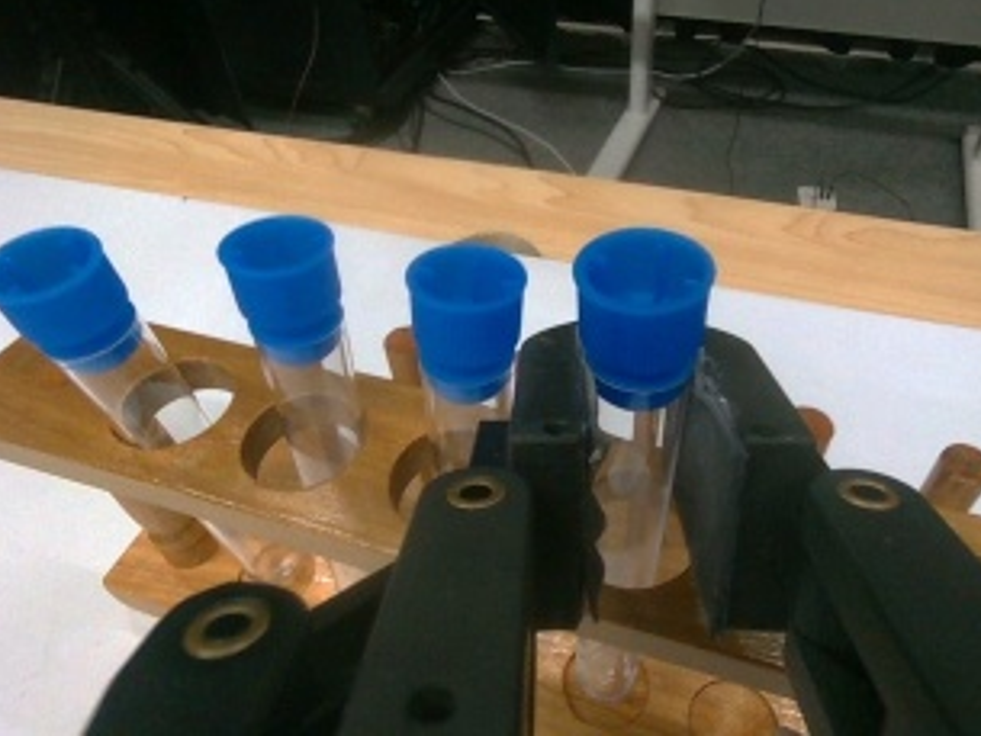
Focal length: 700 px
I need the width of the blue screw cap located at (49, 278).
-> 0.016 m
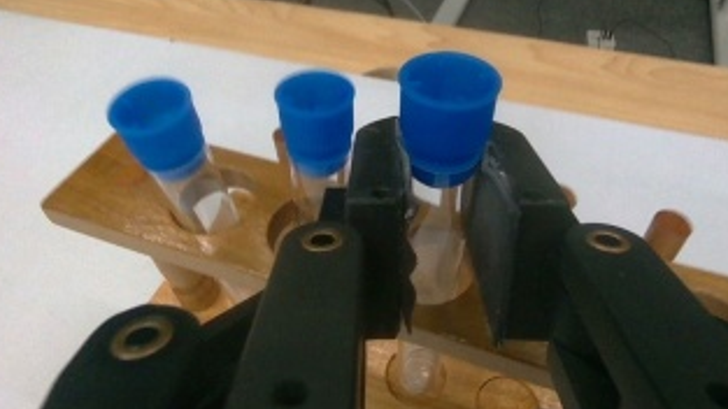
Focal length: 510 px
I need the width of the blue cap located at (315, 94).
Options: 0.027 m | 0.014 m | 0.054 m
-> 0.014 m
